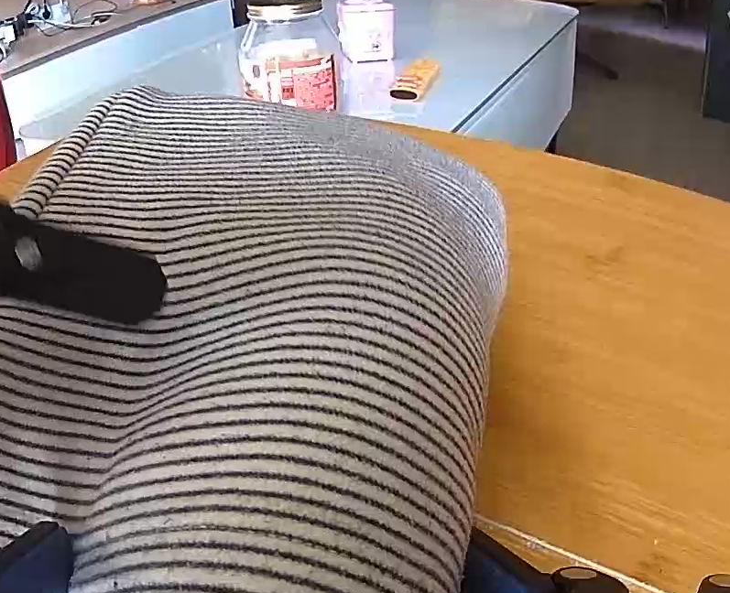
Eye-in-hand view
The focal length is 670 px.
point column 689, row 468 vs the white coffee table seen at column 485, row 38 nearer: Point column 689, row 468
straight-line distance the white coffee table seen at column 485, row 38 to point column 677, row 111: 128.8 cm
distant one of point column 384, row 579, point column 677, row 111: Point column 677, row 111
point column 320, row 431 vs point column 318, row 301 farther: Point column 318, row 301
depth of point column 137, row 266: 14.1 cm
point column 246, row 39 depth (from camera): 76.6 cm
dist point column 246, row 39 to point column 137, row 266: 69.8 cm
